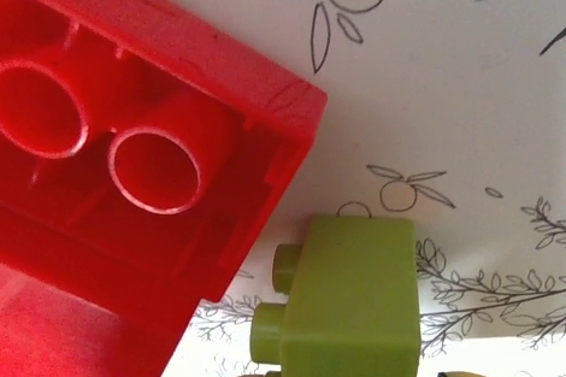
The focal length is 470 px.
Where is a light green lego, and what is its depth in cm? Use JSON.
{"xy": [342, 341], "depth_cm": 6.3}
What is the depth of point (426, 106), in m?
0.08
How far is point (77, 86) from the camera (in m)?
0.06
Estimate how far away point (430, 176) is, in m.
0.08
